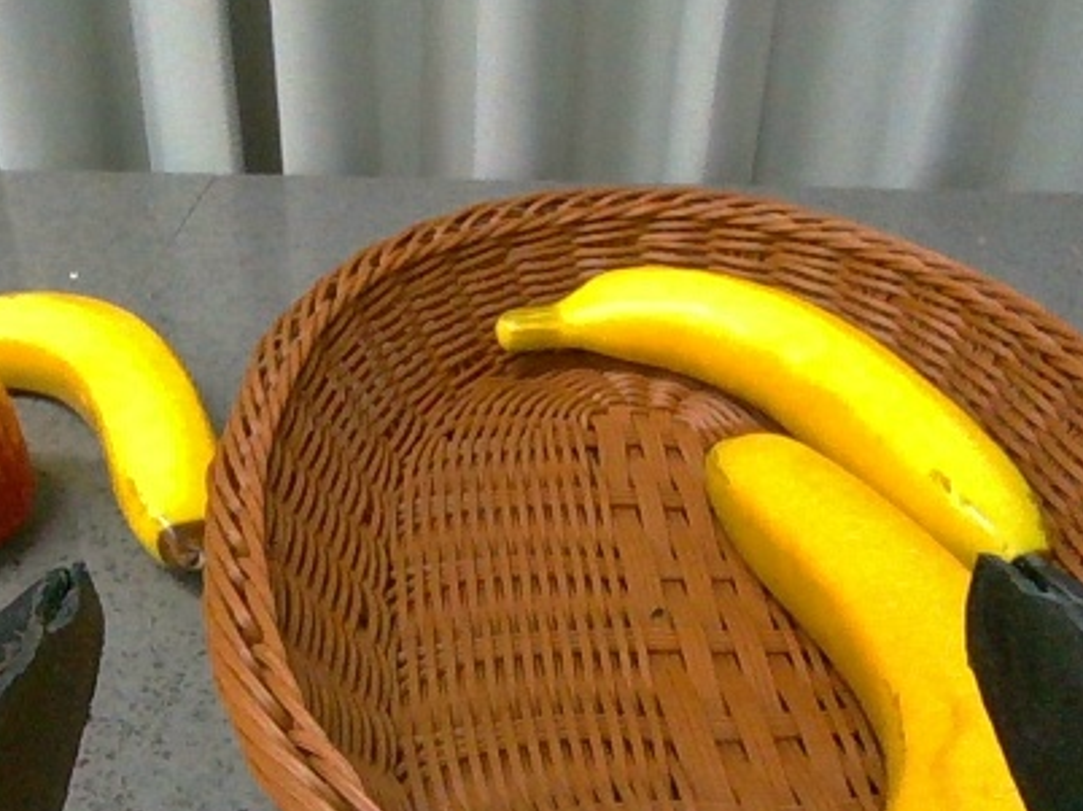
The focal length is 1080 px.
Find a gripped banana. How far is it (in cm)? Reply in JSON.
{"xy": [755, 340], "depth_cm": 36.6}
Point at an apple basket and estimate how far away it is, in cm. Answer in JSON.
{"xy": [515, 696], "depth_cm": 27.5}
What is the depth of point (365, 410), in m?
0.357
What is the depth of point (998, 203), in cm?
59.3
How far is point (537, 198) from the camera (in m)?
0.414
